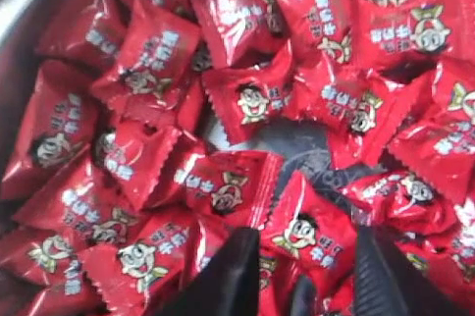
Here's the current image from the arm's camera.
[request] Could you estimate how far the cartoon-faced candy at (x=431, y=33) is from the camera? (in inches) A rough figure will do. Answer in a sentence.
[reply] The cartoon-faced candy at (x=431, y=33) is at a depth of 6 inches.
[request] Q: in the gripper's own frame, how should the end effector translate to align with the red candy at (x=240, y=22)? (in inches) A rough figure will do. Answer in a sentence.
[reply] The horizontal and vertical correction to target the red candy at (x=240, y=22) is 1 inch left and 2 inches up.
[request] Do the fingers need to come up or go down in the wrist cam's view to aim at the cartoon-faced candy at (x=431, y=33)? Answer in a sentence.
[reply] To be aimed dead at the cartoon-faced candy at (x=431, y=33), I should move in my camera view up.
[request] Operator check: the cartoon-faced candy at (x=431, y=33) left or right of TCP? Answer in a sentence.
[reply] Relative to the end effector, the cartoon-faced candy at (x=431, y=33) falls on the right.
